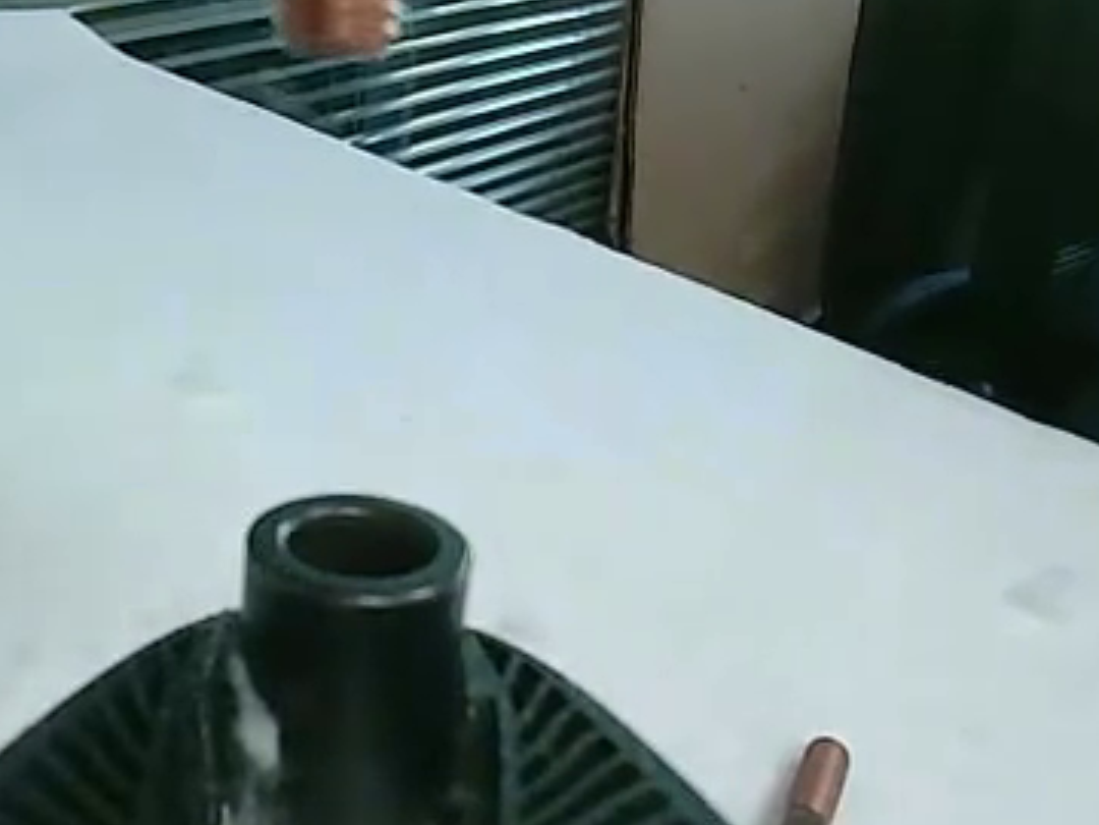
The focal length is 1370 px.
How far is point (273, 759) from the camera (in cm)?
12.4
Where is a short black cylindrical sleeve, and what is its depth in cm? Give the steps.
Position in the image: (355, 621)
Opposite edges: (233, 715), (461, 730)
Size in pixels = sqrt((461 - 233)^2 + (730 - 715)^2) = 228 px
Actual size: about 2.1 cm
Distance = focal length * actual size / size in pixels = 1370 * 2.1 / 228 = 12.6 cm
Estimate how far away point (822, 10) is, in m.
1.246
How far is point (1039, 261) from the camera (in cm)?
56.1
